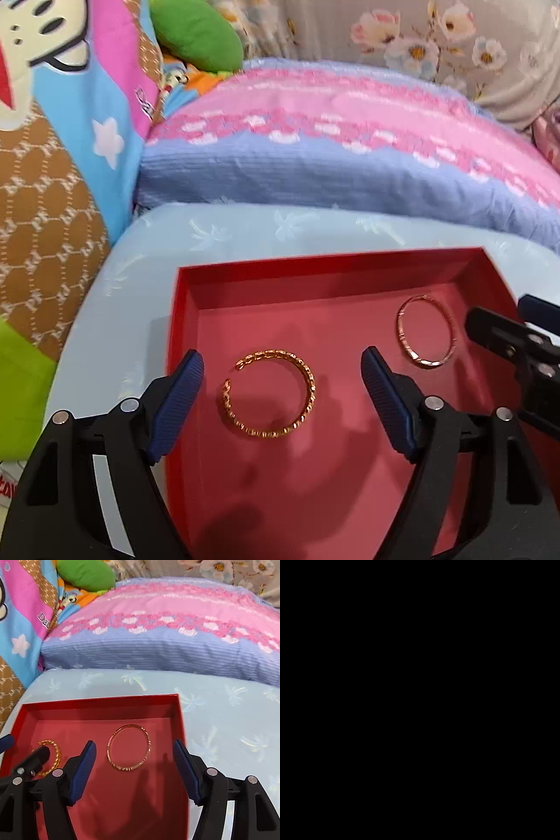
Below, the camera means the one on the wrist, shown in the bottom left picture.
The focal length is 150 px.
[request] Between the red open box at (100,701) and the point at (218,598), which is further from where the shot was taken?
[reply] the point at (218,598)
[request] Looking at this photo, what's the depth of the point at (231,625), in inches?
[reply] about 12 in
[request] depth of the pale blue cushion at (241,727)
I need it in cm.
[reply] about 17 cm
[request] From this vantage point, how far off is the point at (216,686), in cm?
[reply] about 22 cm
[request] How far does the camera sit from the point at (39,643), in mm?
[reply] about 326 mm
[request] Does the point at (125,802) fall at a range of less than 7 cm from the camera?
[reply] no
